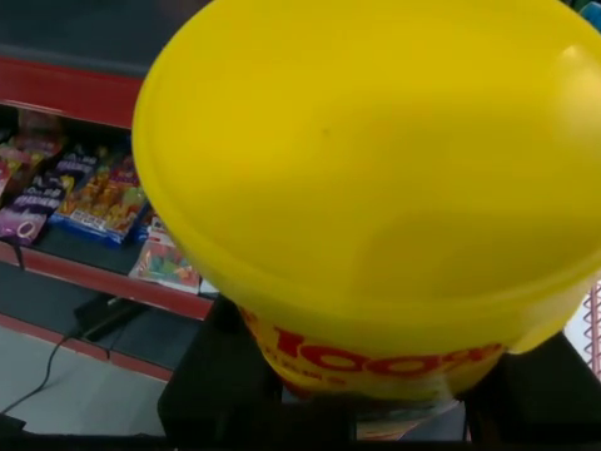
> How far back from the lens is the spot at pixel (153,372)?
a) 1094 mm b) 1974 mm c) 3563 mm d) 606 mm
a
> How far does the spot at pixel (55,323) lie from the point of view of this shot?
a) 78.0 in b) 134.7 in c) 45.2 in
c
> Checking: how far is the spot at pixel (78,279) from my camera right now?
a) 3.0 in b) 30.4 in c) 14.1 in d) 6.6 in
b
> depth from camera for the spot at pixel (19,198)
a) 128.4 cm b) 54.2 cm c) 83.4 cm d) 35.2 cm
c
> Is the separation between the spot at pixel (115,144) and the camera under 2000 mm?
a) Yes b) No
a
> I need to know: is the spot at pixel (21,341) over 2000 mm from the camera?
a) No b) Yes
a
